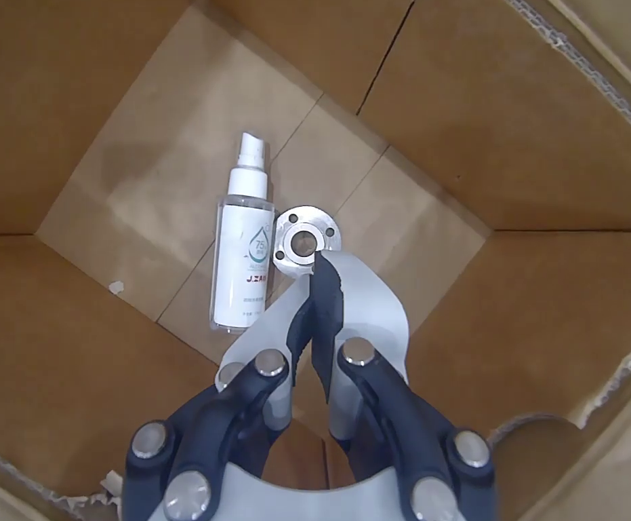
In terms of distance to the camera, between the spot at pixel x=98, y=440 and the spot at pixel x=79, y=78 the larger belongs to the spot at pixel x=79, y=78.
Checking the spot at pixel x=231, y=136 against the spot at pixel x=133, y=392, the farther from the camera turns out to be the spot at pixel x=231, y=136.
distance from the spot at pixel x=95, y=29 to the spot at pixel x=79, y=78 is roughly 3.0cm
The distance between the lens and the spot at pixel x=396, y=134 is 22.7cm.
The distance from the camera to the spot at pixel x=95, y=29 is 18.0cm.
